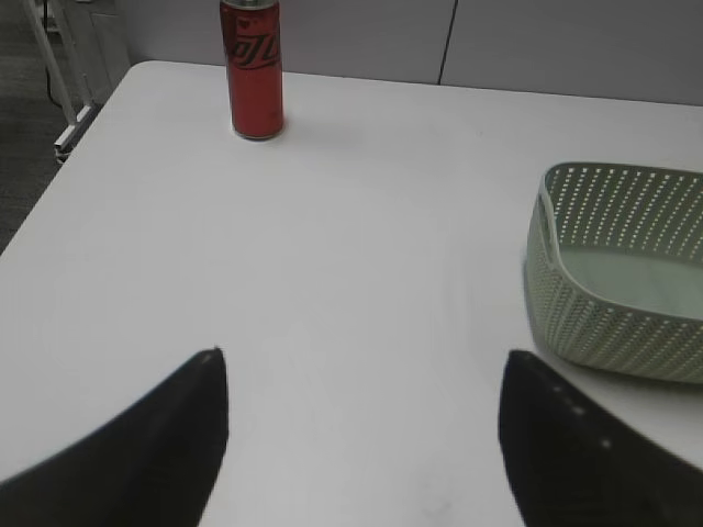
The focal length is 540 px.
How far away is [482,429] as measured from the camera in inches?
13.89

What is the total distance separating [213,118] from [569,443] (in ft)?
1.81

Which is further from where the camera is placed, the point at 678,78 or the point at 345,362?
the point at 678,78

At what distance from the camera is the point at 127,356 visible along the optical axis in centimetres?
37.2

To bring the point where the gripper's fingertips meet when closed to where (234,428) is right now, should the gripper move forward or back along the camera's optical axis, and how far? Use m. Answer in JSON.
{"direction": "forward", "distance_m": 0.222}

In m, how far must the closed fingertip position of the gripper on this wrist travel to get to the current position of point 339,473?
0.23

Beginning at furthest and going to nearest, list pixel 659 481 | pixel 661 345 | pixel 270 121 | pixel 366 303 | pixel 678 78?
pixel 678 78 > pixel 270 121 > pixel 366 303 > pixel 661 345 > pixel 659 481

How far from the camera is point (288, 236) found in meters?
0.47

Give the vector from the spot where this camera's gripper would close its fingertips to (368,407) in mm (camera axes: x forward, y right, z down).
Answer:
(237, 9, 76)

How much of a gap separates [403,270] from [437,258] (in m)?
0.04

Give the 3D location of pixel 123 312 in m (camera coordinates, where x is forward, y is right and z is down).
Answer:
(0.397, -0.166, 0.049)

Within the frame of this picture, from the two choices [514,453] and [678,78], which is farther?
[678,78]

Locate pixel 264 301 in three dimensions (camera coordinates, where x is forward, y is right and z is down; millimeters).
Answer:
(414, -67, 43)

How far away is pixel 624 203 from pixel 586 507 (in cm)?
42.8

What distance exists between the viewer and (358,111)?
0.61m

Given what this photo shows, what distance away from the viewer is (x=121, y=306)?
400 millimetres

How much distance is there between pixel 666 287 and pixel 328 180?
308mm

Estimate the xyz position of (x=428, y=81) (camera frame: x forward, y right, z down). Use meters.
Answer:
(0.673, 0.096, -0.204)

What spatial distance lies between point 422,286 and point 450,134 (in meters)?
0.23

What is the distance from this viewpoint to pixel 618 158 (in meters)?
0.59

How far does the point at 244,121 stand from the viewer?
0.55m

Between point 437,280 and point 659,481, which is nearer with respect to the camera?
point 659,481

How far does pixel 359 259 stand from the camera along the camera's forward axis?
1.486 ft

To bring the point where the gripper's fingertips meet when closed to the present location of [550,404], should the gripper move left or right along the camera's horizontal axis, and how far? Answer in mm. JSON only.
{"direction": "right", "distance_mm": 32}

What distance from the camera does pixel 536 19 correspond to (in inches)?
24.14

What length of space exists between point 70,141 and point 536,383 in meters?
1.35

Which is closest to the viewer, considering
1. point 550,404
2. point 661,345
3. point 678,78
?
point 550,404
